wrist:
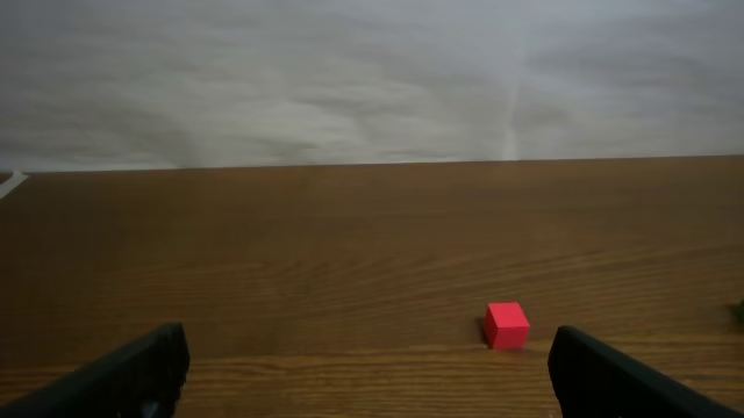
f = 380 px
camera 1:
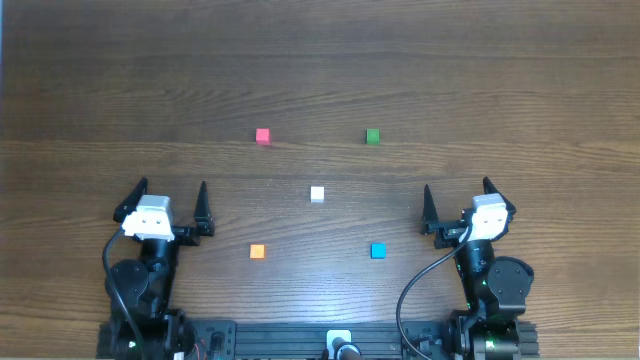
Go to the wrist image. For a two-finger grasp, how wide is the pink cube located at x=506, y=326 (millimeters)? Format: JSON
{"estimate_mm": 37}

